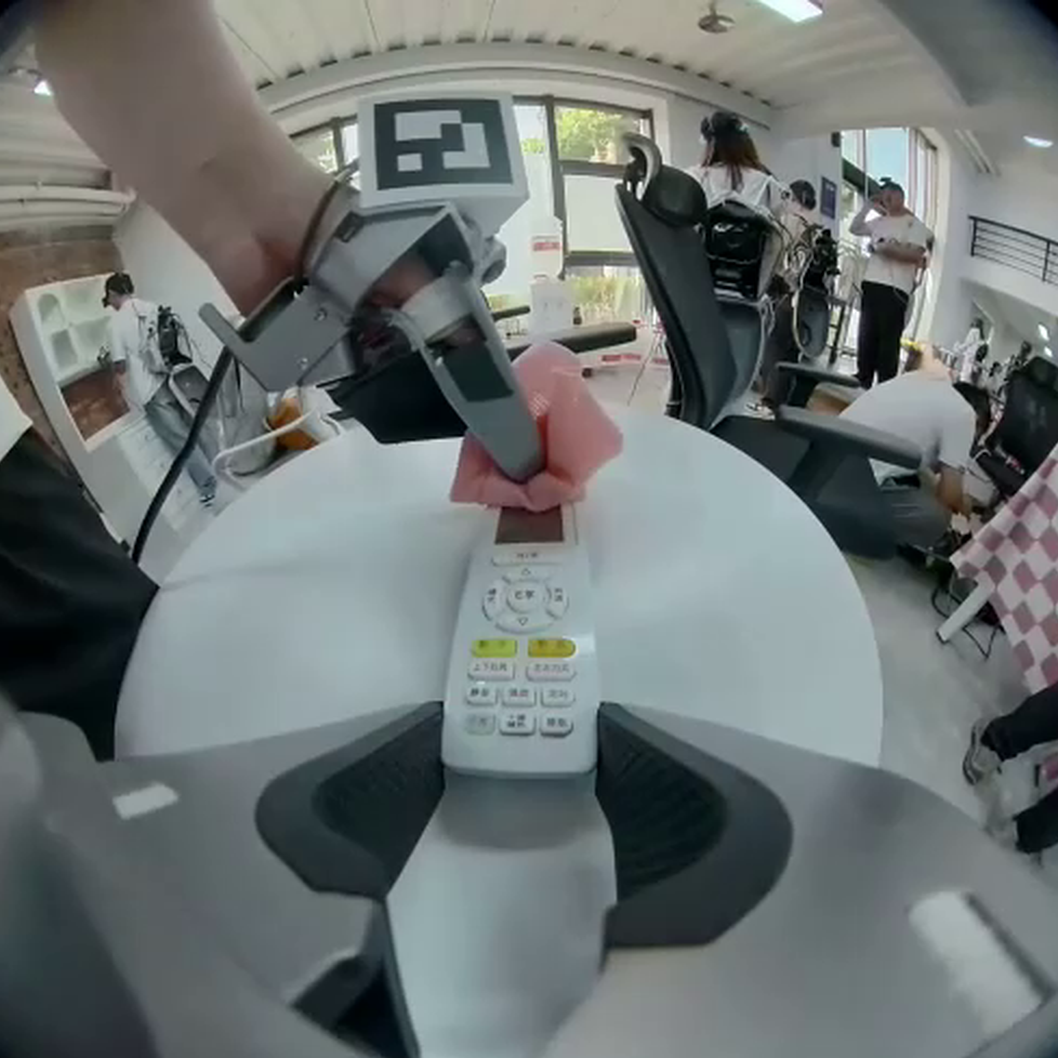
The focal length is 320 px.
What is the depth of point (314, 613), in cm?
16.1
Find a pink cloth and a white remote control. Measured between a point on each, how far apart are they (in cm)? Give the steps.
Pink cloth: pixel (578, 433), depth ~ 15.9 cm
White remote control: pixel (524, 676), depth ~ 10.3 cm
Offset across the image ~ 10.3 cm
Depth offset = 15.9 - 10.3 = 5.6 cm
Straight-line distance = sqrt(offset across the image**2 + depth offset**2) = sqrt(10.3**2 + 5.6**2) = 11.7 cm
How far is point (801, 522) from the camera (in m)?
0.18
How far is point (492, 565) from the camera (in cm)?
12.9
